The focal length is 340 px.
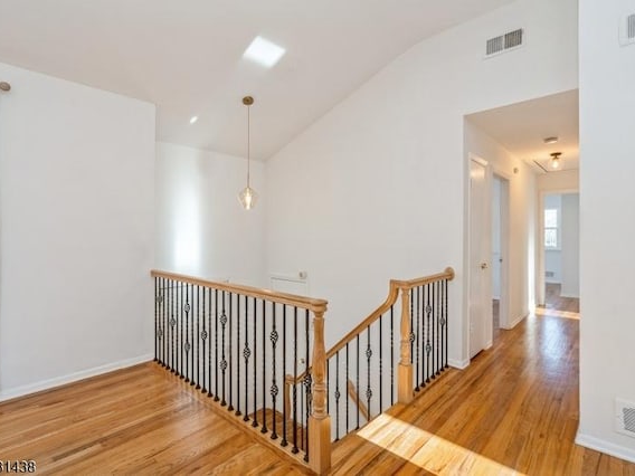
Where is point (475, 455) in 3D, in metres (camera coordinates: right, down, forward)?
(0.98, 1.35, 2.07)

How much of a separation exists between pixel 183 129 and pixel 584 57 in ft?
13.9

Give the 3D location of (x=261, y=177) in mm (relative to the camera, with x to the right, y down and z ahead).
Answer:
(-965, -1056, 5951)

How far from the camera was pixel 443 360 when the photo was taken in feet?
11.4

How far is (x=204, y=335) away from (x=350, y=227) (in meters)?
2.28

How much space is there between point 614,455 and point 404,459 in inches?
50.0

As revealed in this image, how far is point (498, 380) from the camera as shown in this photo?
3115 mm

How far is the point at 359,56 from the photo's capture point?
3864 mm

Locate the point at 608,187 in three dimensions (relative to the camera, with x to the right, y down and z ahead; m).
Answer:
(1.79, -0.31, 2.01)

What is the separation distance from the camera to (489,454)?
6.79 ft

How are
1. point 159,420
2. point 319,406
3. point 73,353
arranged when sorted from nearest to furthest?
point 319,406, point 159,420, point 73,353

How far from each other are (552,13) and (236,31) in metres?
2.81

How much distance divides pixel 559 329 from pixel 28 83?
676 cm

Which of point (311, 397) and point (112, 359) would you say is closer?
point (311, 397)

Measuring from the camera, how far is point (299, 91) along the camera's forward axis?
14.0ft

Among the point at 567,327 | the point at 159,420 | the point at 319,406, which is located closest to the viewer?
the point at 319,406

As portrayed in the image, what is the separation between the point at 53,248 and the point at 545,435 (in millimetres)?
4284

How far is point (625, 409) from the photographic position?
196 cm

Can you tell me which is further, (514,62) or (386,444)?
(514,62)

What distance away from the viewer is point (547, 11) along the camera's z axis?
114 inches

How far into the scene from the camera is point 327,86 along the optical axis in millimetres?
4299

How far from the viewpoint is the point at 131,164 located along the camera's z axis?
376cm
